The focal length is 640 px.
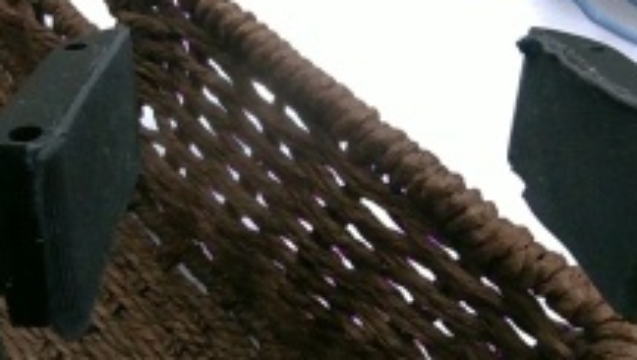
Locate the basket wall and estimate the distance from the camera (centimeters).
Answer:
(325, 87), 13.8 centimeters

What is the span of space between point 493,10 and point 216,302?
0.227 meters

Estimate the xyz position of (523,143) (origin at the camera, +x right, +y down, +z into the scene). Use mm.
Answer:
(36, -7, 115)

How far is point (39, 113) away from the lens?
3.11 inches

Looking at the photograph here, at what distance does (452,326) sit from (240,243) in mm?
71

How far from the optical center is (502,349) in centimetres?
13.6

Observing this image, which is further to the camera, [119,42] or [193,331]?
[193,331]

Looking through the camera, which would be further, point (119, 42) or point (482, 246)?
point (482, 246)

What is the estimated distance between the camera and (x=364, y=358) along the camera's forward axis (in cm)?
17.6

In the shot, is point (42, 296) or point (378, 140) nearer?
point (42, 296)

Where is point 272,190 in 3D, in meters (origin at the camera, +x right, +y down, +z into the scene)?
(-0.012, 0.003, 0.167)

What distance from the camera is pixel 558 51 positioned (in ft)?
0.334

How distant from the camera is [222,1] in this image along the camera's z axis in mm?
149

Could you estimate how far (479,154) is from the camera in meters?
0.288

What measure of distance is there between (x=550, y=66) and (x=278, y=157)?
0.075 meters

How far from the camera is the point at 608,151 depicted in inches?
3.53

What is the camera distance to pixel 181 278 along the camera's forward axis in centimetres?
22.6

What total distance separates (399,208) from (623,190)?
0.183ft
